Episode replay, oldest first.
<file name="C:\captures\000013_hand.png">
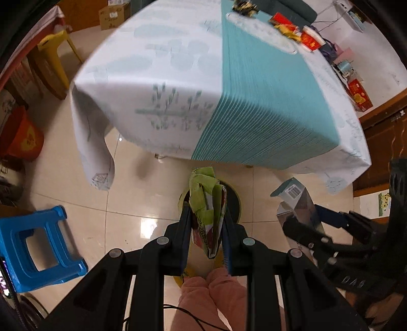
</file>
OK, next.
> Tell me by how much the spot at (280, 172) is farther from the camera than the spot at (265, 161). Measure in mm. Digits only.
622
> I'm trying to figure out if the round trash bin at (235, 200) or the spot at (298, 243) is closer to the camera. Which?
spot at (298, 243)
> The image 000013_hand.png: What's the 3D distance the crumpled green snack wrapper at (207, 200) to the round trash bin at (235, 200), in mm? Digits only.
523
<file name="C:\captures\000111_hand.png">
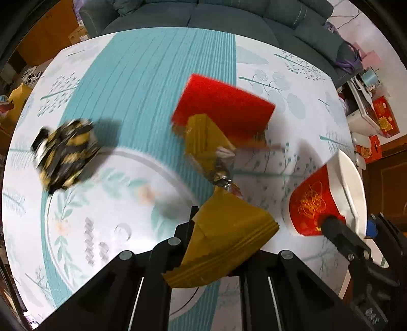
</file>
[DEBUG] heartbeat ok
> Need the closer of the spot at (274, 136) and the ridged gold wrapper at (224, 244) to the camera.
ridged gold wrapper at (224, 244)
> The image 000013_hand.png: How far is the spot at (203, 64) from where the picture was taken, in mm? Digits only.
145
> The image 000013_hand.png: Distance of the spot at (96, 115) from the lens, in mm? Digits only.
171
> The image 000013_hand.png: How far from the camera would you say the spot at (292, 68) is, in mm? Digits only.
202
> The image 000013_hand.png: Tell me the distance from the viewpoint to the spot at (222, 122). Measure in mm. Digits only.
183
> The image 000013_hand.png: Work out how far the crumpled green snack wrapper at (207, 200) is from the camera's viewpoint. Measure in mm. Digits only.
91
